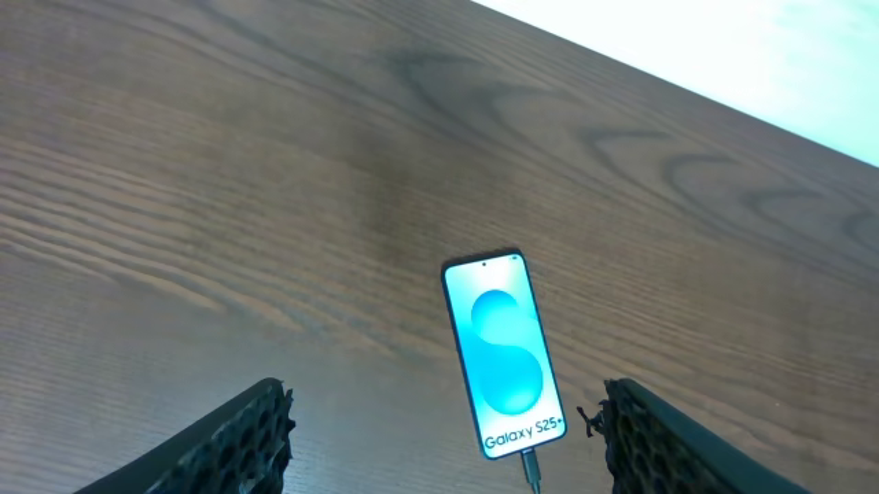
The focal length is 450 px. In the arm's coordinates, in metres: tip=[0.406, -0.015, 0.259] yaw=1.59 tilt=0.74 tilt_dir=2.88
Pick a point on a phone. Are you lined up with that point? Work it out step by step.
Phone: at (517, 410)
Spot straight below the gripper: (354, 372)
Error right in the image ≈ 0.129 m
Error up in the image ≈ -0.028 m
Image right, in the arm's axes = (cos(yaw), sin(yaw)) = (cos(1.59), sin(1.59)) = (-0.019, 1.000)
Image up, in the arm's axes = (-sin(yaw), cos(yaw)) = (-1.000, -0.019)
Move = error right × image right + error up × image up = 0.129 × (-0.019, 1.000) + (-0.028) × (-1.000, -0.019) = (0.026, 0.130) m
Target = tip + move = (0.406, -0.015) + (0.026, 0.130) = (0.432, 0.115) m
Distance to move = √(0.026² + 0.130²) = 0.133 m
Lined up (within 0.02 m)? 0.133 ≥ 0.02, so no
